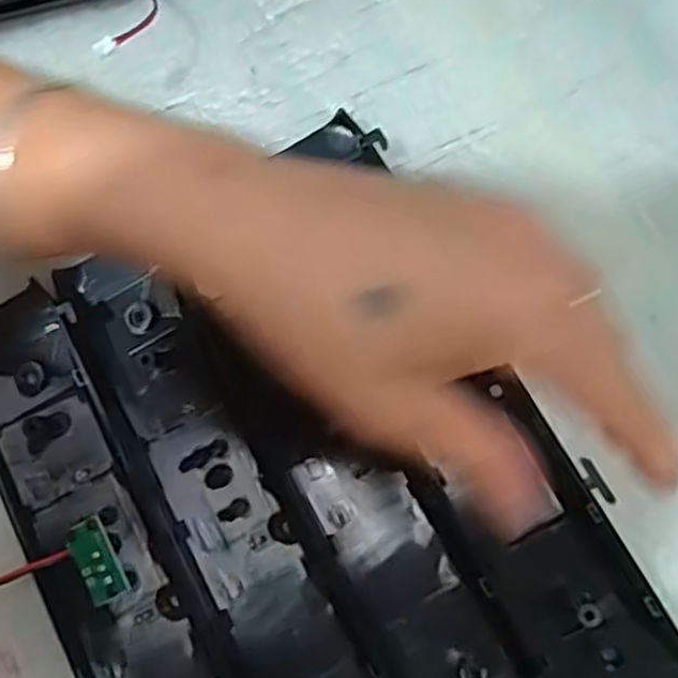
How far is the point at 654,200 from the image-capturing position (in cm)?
38.4

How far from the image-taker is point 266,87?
36.1 centimetres

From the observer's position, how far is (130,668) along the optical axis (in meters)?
0.31

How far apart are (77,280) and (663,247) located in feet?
0.89

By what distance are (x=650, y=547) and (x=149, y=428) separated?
21.2 cm

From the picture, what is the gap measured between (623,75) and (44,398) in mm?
319

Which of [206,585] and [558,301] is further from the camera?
[206,585]

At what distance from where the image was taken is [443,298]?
19.2cm

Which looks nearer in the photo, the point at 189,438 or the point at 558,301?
the point at 558,301

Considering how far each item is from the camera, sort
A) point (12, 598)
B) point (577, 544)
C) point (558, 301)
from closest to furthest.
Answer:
1. point (558, 301)
2. point (12, 598)
3. point (577, 544)

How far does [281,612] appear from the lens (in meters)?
0.32

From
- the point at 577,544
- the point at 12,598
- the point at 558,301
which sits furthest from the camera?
the point at 577,544

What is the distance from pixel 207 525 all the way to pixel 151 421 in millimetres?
47

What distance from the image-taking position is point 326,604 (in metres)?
0.32

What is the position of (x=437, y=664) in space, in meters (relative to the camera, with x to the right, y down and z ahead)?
(0.035, 0.124, 0.325)

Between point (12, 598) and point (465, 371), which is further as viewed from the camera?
point (12, 598)

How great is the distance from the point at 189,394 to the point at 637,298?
20.9 cm

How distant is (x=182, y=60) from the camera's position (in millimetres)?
356

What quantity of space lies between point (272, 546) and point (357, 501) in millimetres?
39

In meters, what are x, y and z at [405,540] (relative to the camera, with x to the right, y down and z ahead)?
(0.024, 0.080, 0.332)

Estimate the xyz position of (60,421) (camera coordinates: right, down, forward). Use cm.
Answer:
(-11.8, 3.4, 31.6)

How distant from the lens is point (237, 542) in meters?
0.32

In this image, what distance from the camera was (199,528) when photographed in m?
0.32
